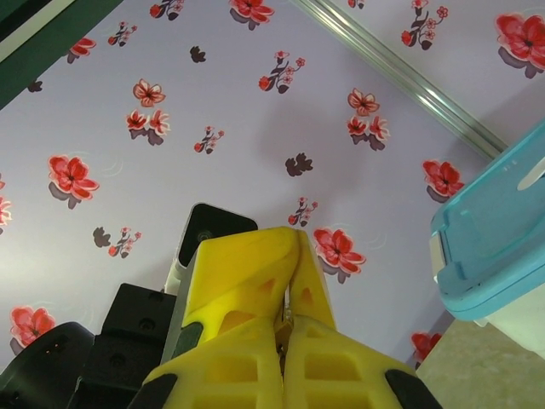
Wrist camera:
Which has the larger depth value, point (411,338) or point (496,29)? point (411,338)
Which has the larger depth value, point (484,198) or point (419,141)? point (419,141)
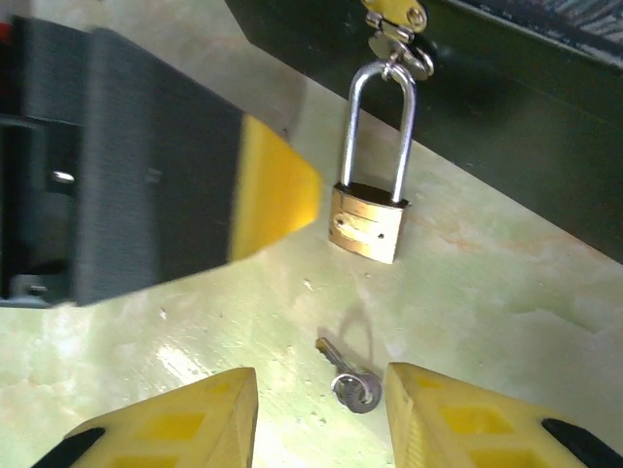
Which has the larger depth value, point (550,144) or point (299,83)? point (299,83)
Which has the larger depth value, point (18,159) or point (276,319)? point (276,319)
